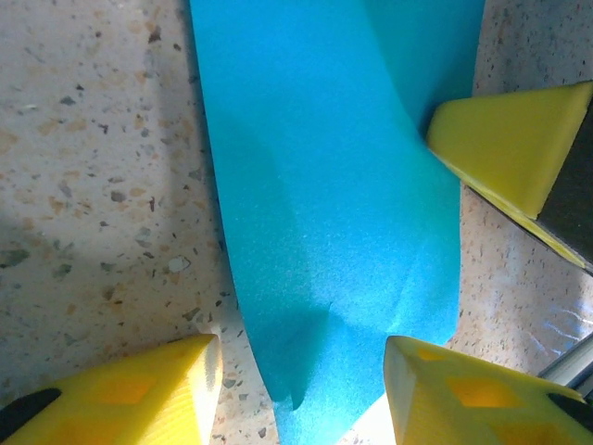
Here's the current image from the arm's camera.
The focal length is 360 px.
Prompt: Distance from camera: which is greater, pixel (429, 131) or pixel (217, 195)? Answer in JSON.
Response: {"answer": "pixel (429, 131)"}

Prompt: How far from the camera would you say pixel (185, 73) is (centimeters)? Answer in JSON.
Response: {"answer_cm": 7.4}

Prompt: Estimate depth: pixel (195, 29). In centimeters, please. Answer in JSON.
Response: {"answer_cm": 7.2}

Prompt: How far away does pixel (108, 116) sit from the point where this was shot (centimeters)? Answer in JSON.
Response: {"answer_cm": 6.8}

Prompt: does pixel (54, 159) sit further than 4cm away from the lens
Answer in JSON.
Response: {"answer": true}

Prompt: Length of the straight line joining pixel (54, 159) and pixel (429, 131) (centimeters)? Answer in JSON.
Response: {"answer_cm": 10.1}

